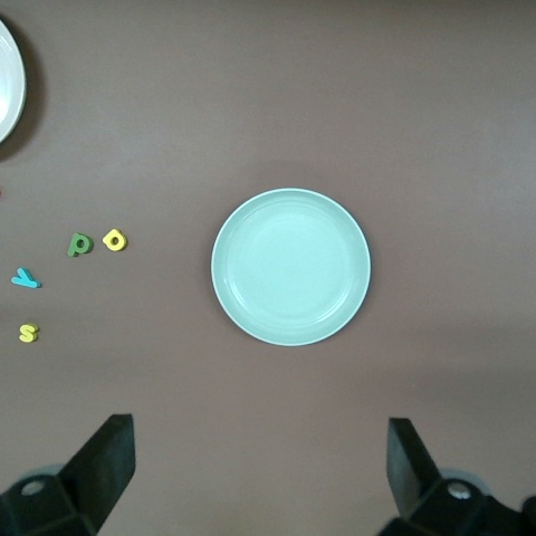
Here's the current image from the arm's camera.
Distance from the fingertips to the mid-blue round plate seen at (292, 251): 40 cm.
